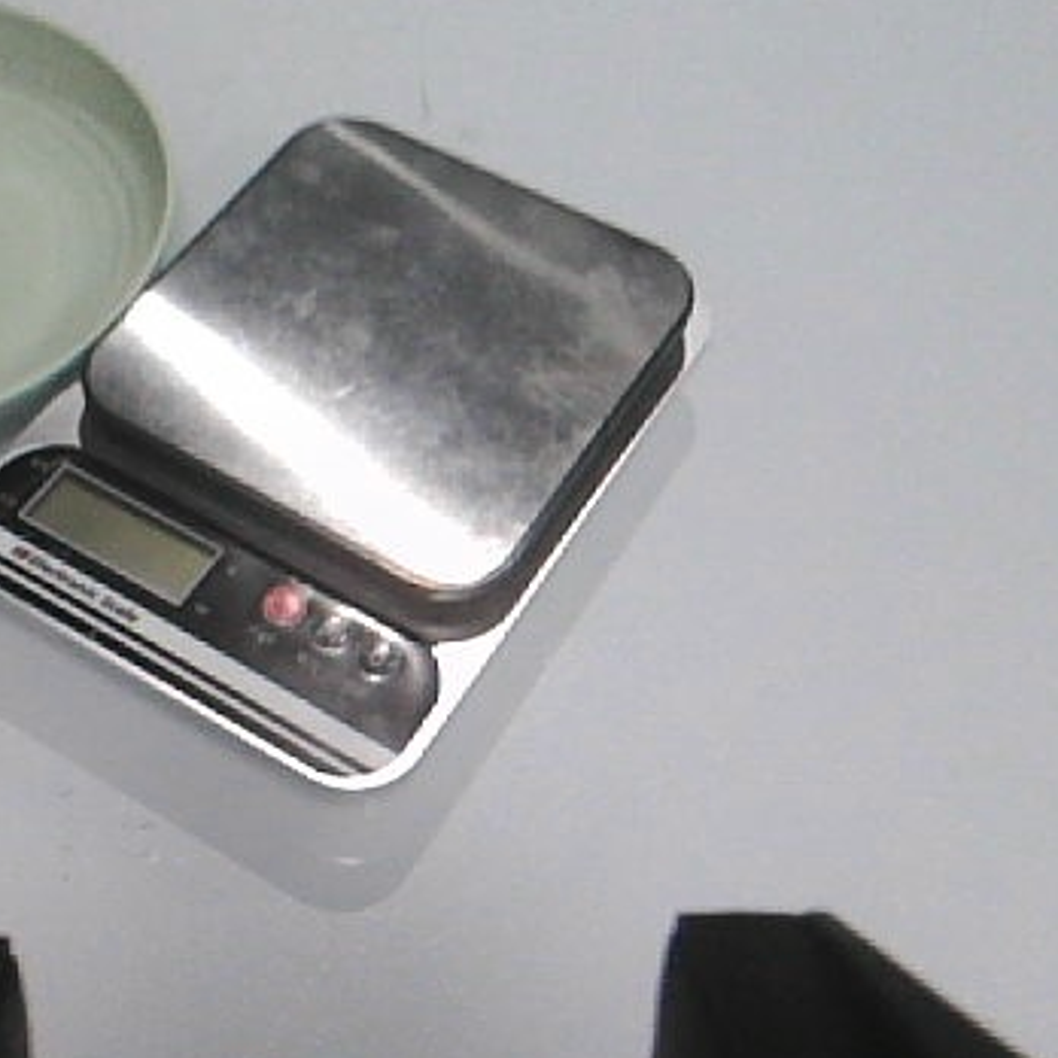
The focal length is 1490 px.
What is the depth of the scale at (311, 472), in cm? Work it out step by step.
Actual span ≈ 14.2 cm
Opposite edges: (140, 296), (545, 569)
Span in pixels = √((545 - 140)² + (569 - 296)²) = 488 px
Depth = focal length × actual span / span in pixels = 1490 × 14.2 / 488 = 43.4 cm
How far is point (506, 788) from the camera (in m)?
0.381
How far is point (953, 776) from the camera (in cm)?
38.6
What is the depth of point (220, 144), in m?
0.521
